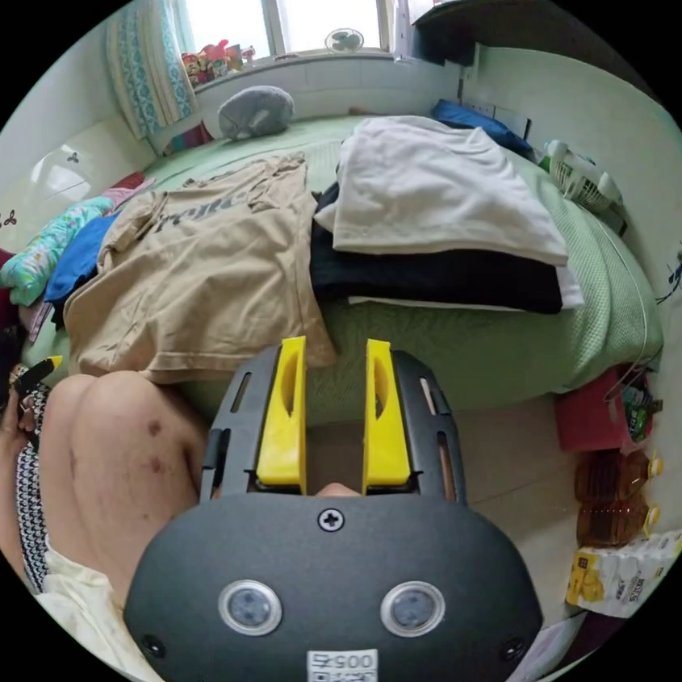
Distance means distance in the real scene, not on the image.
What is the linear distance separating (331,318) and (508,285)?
19.8 centimetres

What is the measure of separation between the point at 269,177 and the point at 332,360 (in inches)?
20.46

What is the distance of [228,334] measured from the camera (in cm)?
24.9

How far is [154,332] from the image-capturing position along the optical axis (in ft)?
0.864

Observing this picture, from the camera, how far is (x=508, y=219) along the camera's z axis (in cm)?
17.6

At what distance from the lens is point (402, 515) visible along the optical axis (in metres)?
0.044

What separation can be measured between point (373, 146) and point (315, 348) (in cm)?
26.7

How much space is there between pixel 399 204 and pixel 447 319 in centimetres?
13.4

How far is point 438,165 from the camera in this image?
206 millimetres

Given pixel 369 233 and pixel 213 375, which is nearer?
pixel 369 233

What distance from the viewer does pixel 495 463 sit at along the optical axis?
0.590m

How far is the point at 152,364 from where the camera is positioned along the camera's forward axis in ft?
0.741

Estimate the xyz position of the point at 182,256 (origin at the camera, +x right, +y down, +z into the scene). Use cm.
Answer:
(-30.0, -16.2, 34.7)

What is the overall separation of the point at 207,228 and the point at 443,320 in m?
0.462

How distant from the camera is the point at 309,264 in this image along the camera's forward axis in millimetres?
222

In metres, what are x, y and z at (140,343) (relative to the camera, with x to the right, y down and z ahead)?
(-0.300, 0.001, 0.256)

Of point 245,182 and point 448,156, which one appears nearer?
point 448,156

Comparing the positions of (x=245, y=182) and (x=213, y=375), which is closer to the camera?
(x=213, y=375)

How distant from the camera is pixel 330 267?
21.4cm

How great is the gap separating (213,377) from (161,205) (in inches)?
24.35

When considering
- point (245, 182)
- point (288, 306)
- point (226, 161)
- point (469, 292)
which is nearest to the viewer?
point (469, 292)

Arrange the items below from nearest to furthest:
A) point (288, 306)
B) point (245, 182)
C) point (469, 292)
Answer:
1. point (469, 292)
2. point (288, 306)
3. point (245, 182)

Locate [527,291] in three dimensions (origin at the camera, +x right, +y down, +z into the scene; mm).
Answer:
(206, -56, 195)
